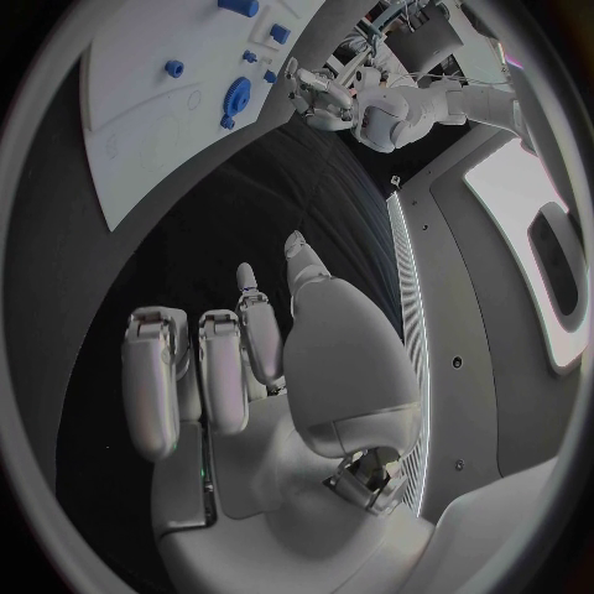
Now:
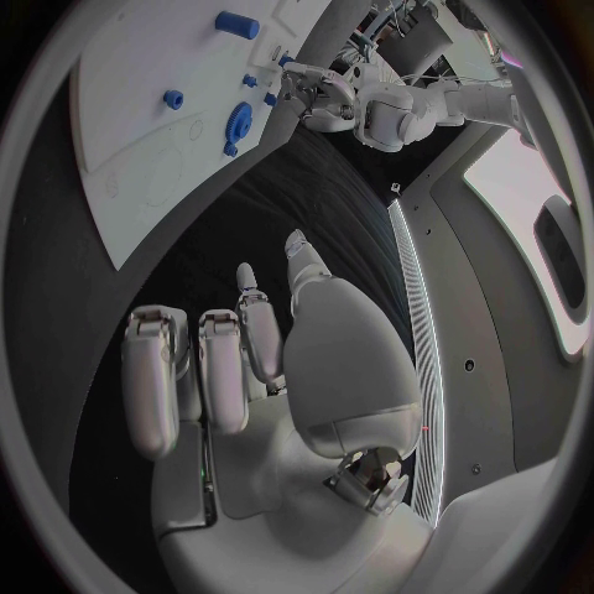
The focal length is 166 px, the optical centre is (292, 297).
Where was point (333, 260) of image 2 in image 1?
[329, 247]
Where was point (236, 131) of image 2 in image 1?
[234, 105]
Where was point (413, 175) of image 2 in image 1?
[415, 169]
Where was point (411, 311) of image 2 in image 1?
[403, 303]
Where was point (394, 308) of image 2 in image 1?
[386, 299]
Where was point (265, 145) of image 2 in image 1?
[263, 122]
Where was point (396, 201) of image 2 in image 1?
[395, 194]
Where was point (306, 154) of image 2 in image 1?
[307, 137]
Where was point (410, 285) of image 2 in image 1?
[403, 278]
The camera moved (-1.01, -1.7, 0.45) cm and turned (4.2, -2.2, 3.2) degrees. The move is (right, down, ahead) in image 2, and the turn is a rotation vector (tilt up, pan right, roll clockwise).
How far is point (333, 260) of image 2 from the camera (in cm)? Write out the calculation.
Same point in image 1: (329, 247)
Lens distortion: too large to triangulate
Depth by eye ≈ 93.8 cm
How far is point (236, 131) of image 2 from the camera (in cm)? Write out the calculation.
Same point in image 1: (234, 105)
Lens distortion: too large to triangulate
Depth by eye ≈ 21.2 cm
